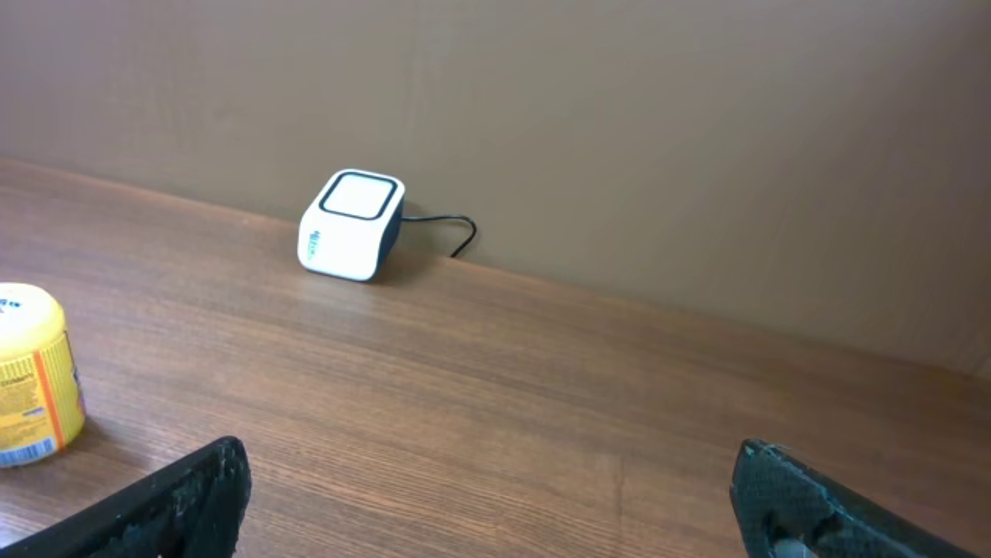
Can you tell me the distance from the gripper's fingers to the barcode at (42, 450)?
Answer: 32.1 cm
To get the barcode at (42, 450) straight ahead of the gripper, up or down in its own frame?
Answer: down
